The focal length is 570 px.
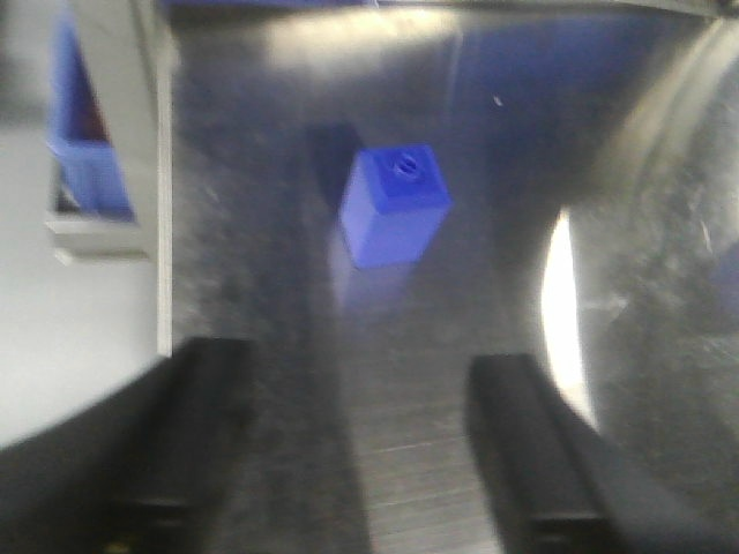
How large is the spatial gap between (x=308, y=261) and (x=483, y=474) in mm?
243

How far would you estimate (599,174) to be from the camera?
41.9 centimetres

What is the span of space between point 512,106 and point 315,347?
0.246 metres

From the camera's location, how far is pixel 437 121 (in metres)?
0.411

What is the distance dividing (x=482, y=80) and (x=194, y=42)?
0.701ft

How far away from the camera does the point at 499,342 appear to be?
13.30 inches

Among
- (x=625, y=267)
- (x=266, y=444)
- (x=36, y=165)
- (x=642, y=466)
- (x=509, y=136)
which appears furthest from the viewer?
(x=36, y=165)

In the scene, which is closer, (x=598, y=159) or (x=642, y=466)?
(x=642, y=466)

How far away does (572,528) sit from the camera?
73 mm

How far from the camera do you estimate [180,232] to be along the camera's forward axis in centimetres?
33.1

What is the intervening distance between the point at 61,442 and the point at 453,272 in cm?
29.6

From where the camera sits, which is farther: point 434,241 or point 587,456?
point 434,241

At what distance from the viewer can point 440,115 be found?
415 millimetres

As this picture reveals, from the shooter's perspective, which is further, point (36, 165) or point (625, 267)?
point (36, 165)

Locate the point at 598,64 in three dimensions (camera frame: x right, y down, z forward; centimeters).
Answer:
(20.3, -15.4, 48.0)

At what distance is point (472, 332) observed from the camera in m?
0.337

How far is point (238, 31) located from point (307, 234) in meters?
0.173

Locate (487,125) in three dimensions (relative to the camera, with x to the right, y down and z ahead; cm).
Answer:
(9.8, -9.1, 42.0)

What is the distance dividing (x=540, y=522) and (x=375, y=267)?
0.273 m

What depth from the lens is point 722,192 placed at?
435mm

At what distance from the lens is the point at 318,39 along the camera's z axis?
0.427m

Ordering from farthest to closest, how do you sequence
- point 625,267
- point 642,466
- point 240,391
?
point 625,267 → point 642,466 → point 240,391

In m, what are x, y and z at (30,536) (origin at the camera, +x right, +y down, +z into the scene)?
(-0.033, 0.029, 0.058)
